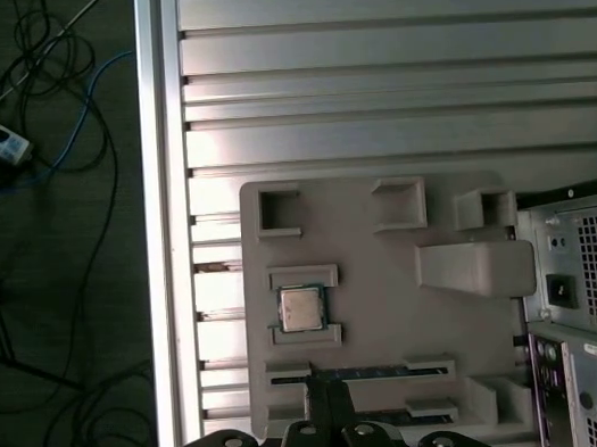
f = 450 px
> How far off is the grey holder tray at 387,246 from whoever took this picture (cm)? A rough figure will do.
37 centimetres.
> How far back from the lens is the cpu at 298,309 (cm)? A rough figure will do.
35 centimetres.
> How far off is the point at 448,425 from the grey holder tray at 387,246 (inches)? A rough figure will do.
6 inches.
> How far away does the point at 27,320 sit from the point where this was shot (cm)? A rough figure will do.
120 centimetres.
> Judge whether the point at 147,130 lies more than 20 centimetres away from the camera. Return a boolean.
True
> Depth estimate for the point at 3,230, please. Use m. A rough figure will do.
1.21 metres.
